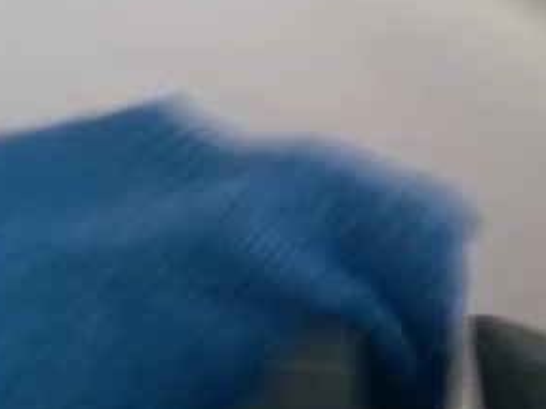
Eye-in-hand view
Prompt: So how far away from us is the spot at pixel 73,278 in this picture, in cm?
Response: around 11.1 centimetres

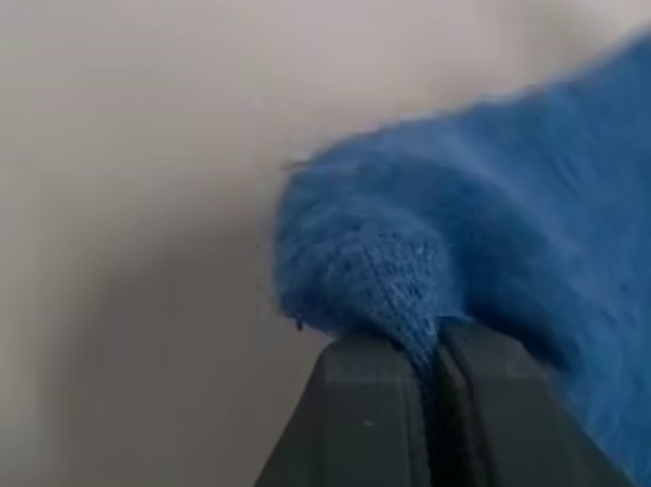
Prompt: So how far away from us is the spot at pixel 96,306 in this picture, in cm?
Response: around 12.9 centimetres

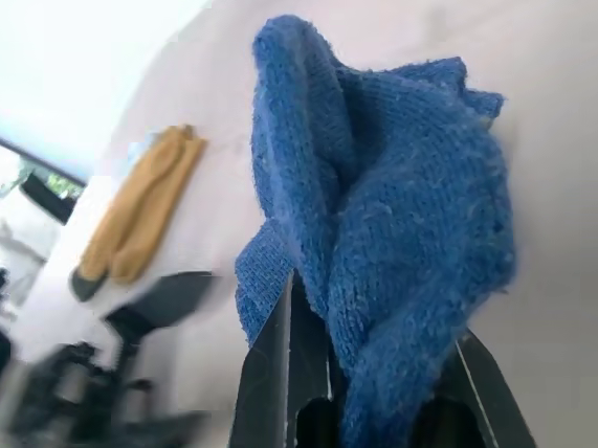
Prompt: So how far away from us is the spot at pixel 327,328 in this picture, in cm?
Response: around 6.4 centimetres

